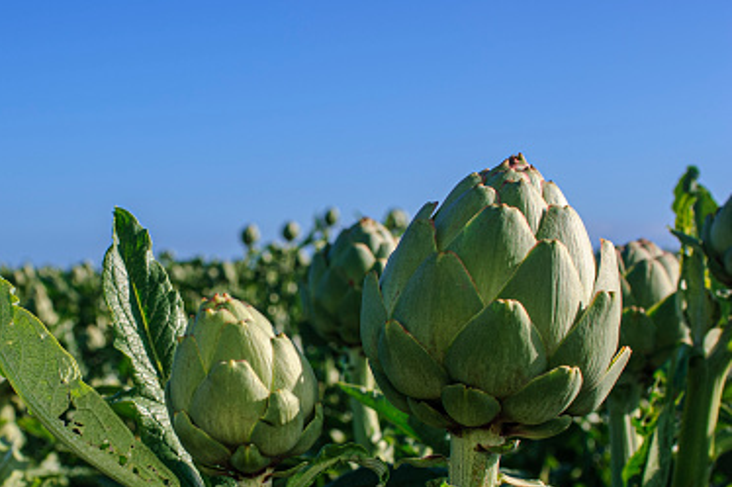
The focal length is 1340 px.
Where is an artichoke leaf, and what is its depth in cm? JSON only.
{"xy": [549, 292], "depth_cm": 52.9}
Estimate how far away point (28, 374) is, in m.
0.551
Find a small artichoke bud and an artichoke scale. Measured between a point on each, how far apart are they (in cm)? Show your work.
Small artichoke bud: pixel (241, 392), depth: about 55.2 cm
Artichoke scale: pixel (498, 351), depth: about 52.6 cm
Difference across the image: about 10.2 cm
Depth difference = 55.2 - 52.6 = 2.6 cm
Straight-line distance = sqrt(difference across the image^2 + depth difference^2) = sqrt(10.2^2 + 2.6^2) = 10.5 cm
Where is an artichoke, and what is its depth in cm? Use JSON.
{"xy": [496, 309], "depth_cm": 52.5}
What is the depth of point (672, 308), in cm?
82.0
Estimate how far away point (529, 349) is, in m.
0.528
